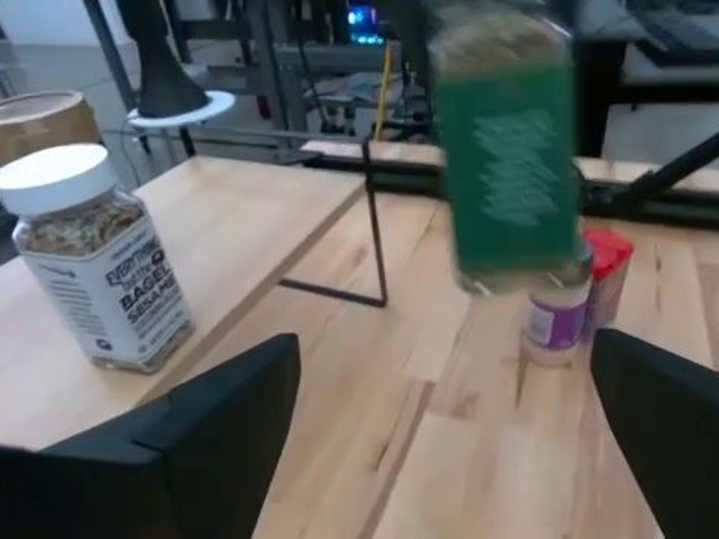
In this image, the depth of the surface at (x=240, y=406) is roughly 0.08 m.
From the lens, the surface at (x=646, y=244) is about 0.54 m away.
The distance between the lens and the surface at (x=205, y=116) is 1.85 m.
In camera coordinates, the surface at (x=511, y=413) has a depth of 0.38 m.
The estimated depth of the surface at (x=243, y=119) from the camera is 3.59 m.
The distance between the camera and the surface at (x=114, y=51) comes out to 3.20 m.
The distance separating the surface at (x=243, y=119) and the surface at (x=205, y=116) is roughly 1.84 m.
